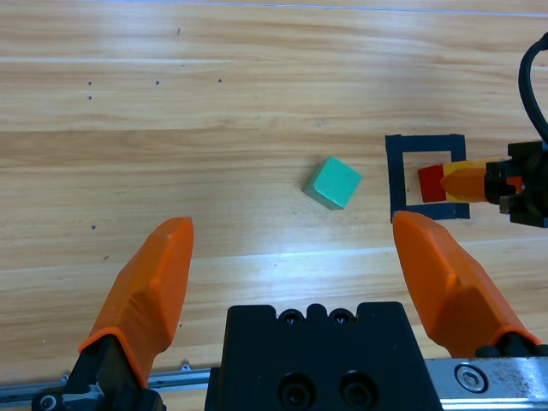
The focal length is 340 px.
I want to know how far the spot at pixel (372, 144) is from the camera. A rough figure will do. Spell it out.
Three hundred ninety-one millimetres.
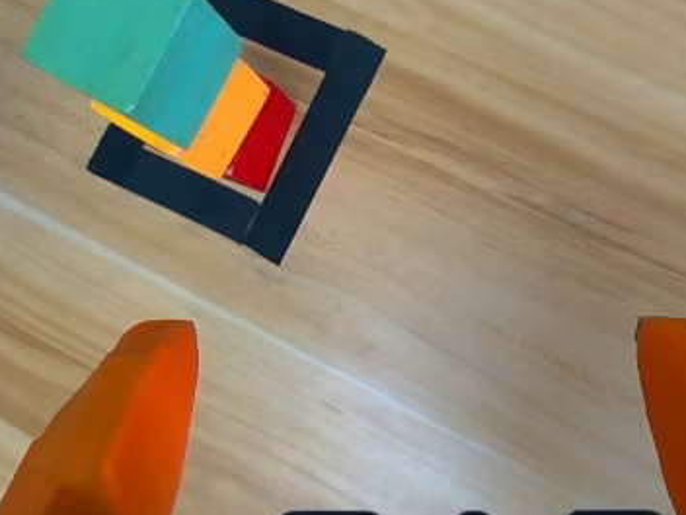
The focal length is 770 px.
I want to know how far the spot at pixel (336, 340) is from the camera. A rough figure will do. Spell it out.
Three hundred twenty-one millimetres.
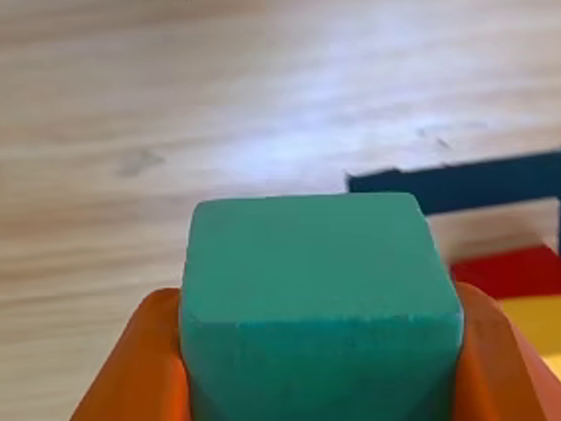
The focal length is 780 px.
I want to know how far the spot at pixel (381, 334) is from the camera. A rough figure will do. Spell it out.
One hundred eight millimetres.
